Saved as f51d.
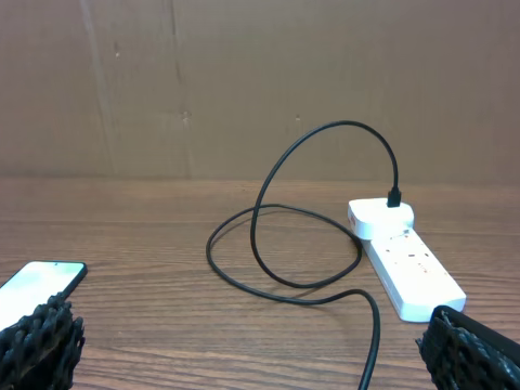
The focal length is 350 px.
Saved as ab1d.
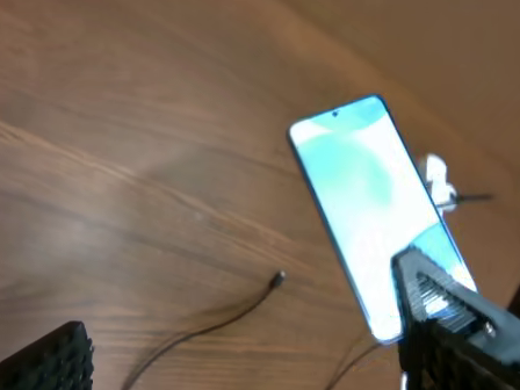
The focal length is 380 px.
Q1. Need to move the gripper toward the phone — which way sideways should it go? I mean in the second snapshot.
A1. right

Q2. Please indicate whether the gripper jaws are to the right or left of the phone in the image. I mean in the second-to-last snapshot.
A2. right

